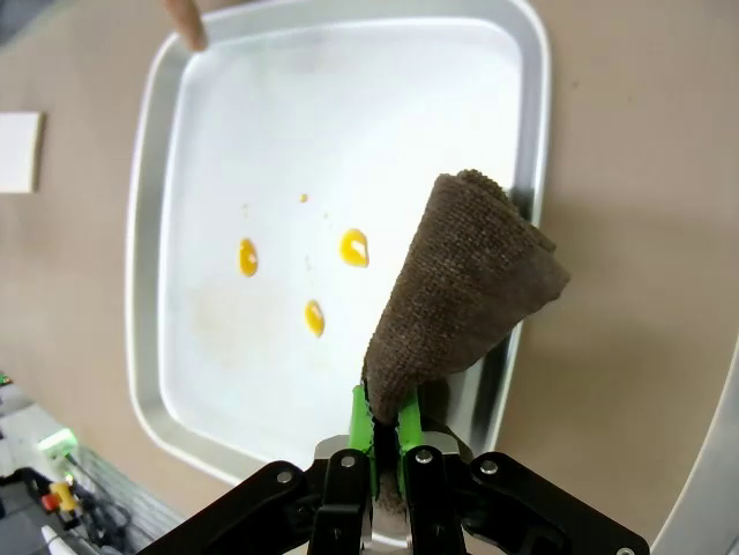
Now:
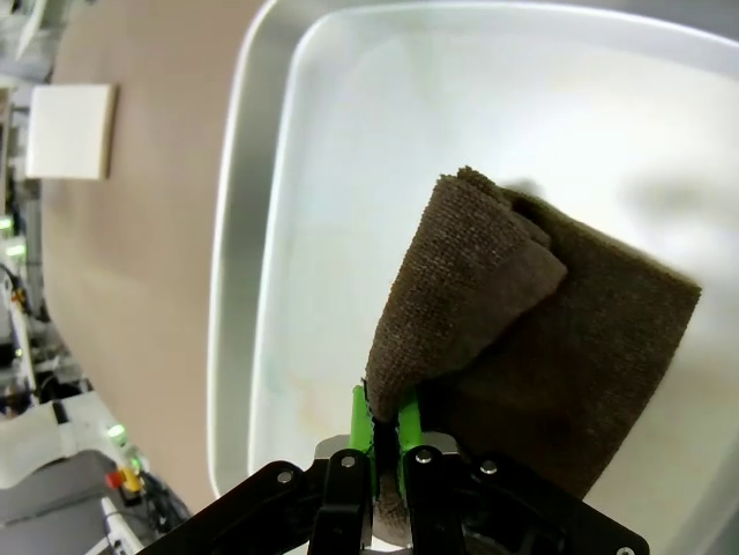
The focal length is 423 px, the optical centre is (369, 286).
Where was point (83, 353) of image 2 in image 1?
[17, 364]
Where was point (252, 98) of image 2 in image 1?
[156, 107]
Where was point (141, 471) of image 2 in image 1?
[74, 485]
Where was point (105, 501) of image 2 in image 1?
[45, 529]
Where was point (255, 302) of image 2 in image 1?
[161, 247]
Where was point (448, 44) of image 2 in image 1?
[273, 60]
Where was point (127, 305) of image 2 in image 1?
[57, 294]
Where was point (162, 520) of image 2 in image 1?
[100, 534]
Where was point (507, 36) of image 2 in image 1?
[305, 51]
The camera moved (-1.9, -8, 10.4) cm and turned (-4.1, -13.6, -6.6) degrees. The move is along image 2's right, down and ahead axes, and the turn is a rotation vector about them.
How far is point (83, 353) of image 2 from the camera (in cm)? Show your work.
Match in image 1: (17, 364)
Lens distortion: too large to triangulate
Depth ≈ 54.5 cm
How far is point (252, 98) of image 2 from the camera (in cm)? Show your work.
Match in image 1: (156, 107)
Lens distortion: too large to triangulate
Depth ≈ 20.4 cm
